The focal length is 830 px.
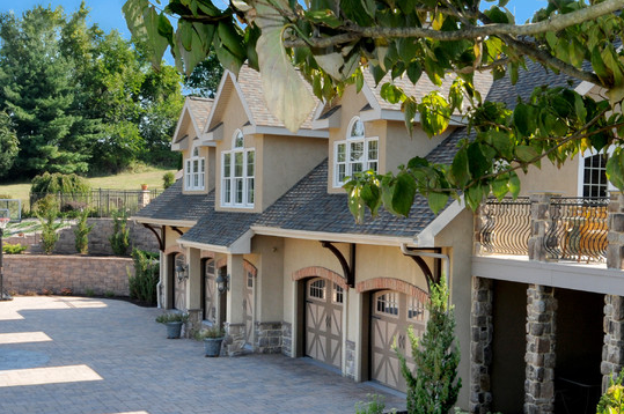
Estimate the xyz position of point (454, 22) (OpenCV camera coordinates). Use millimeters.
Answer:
(875, -1130, 5116)

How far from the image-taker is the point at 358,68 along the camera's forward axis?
5391mm

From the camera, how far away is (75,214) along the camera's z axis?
4234 cm

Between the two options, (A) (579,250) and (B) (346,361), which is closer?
(A) (579,250)

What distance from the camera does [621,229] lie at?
11.8 metres

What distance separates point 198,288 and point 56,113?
41.1 metres

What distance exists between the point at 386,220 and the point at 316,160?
22.2 ft

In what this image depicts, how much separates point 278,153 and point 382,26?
701 inches

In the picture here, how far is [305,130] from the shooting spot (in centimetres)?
2176

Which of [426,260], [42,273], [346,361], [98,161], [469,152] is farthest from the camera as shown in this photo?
[98,161]

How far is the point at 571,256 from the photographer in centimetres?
1310

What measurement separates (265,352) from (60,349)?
5.60 m

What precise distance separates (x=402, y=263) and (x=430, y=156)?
2288mm

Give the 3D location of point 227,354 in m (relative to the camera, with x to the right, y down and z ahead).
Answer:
(-2.23, 3.93, 22.23)

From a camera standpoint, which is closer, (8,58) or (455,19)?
(455,19)

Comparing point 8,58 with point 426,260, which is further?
point 8,58

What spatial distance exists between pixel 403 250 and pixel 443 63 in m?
10.6

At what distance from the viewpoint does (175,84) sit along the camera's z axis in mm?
68033

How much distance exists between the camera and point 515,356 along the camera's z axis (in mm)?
15658

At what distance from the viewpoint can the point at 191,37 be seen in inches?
140

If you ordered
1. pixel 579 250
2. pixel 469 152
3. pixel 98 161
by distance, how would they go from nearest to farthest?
pixel 469 152
pixel 579 250
pixel 98 161

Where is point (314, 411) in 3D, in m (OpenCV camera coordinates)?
(0.04, 3.90, 15.76)

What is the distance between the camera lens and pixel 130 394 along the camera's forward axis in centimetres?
1760
